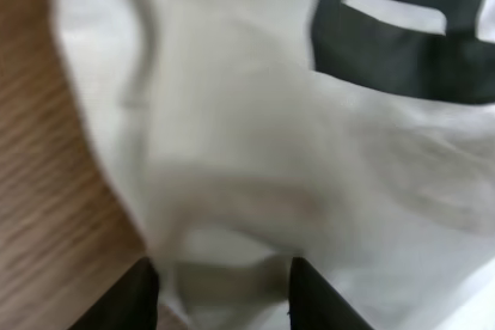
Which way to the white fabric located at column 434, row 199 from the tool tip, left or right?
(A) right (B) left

A

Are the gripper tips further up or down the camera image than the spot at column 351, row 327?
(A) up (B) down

A

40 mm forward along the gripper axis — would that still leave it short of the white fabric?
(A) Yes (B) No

B

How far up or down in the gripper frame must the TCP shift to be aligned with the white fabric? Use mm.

up by 6 mm

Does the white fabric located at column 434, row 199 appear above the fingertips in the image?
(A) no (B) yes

B

